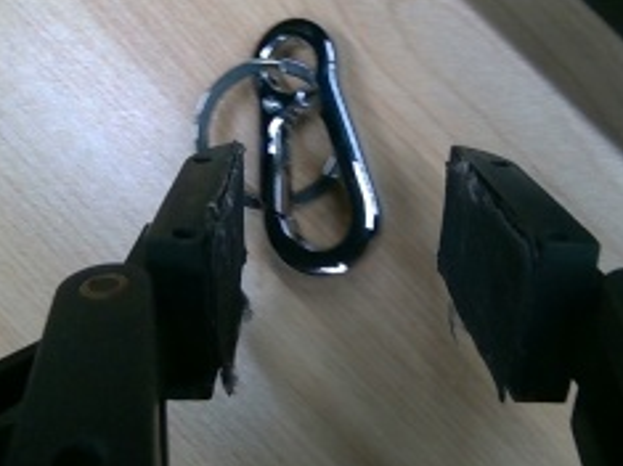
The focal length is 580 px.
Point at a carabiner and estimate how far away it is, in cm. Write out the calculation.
Pixel: (284, 101)
Opposite edges: (294, 19), (330, 273)
Span in the image = √((330 - 294)² + (273 - 19)²) = 257 px
Physical span ≈ 5.0 cm
Distance from the camera = focal length × physical span / span in the image = 580 × 5.0 / 257 = 11.3 cm
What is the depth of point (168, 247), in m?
0.07
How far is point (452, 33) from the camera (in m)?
0.11
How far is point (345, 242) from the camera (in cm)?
11.2
